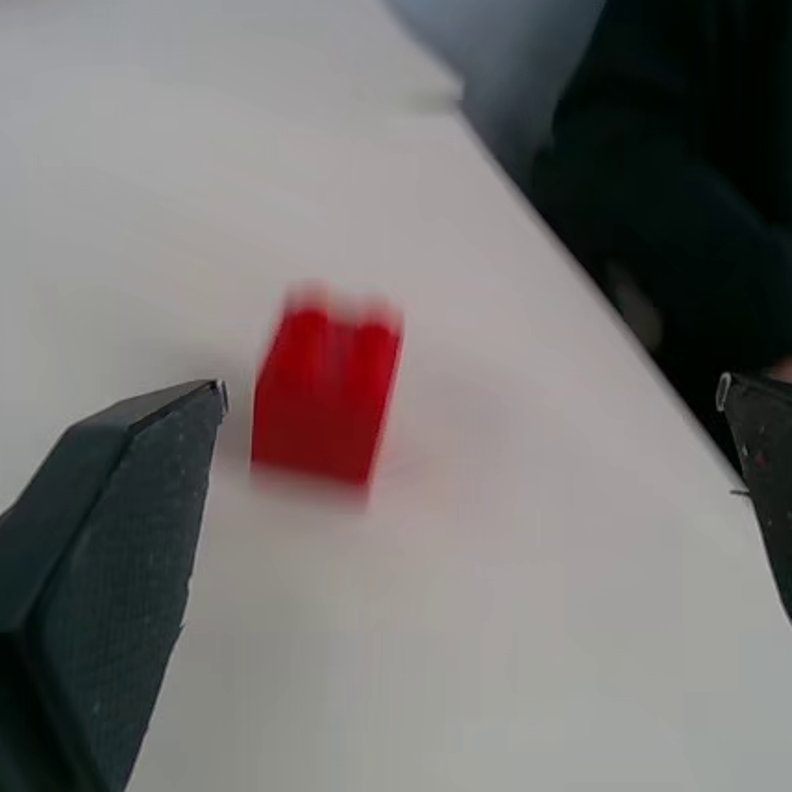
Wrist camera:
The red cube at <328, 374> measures 2.9cm across.
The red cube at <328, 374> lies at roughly 17.0cm from the camera.
